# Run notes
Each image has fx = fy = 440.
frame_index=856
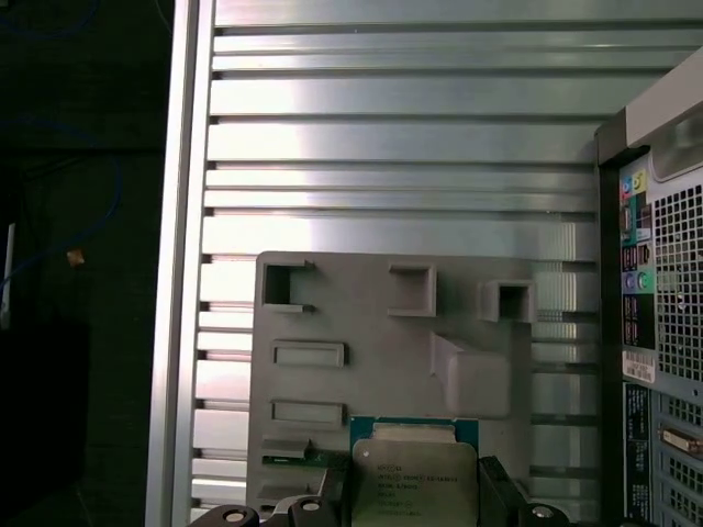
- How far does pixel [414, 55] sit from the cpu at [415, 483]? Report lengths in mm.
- 330 mm
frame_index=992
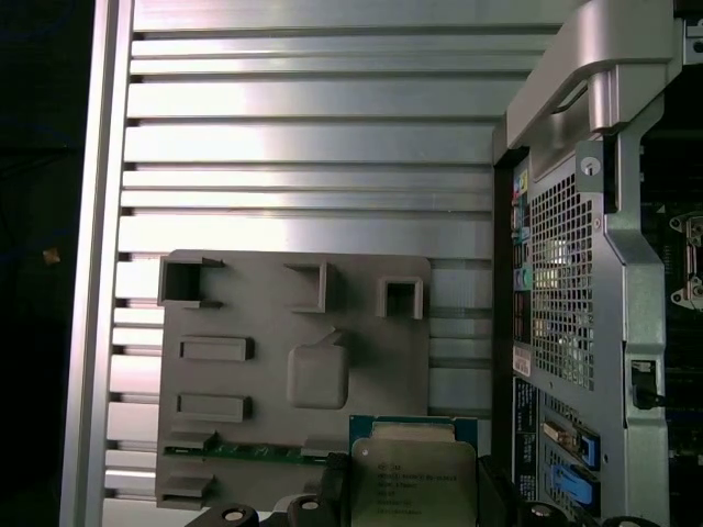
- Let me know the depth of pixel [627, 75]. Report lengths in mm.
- 186 mm
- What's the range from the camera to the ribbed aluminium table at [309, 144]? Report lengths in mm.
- 363 mm
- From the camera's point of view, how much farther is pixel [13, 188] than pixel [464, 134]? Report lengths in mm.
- 885 mm
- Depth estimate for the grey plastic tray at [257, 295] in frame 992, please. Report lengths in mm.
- 353 mm
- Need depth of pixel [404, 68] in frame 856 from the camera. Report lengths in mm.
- 356 mm
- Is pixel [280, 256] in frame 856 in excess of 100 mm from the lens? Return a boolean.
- True
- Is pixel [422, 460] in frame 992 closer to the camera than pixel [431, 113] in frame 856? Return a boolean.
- True
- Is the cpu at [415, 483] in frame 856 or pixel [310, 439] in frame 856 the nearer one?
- The cpu at [415, 483] in frame 856
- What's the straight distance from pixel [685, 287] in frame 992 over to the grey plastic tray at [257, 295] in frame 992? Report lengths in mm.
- 324 mm
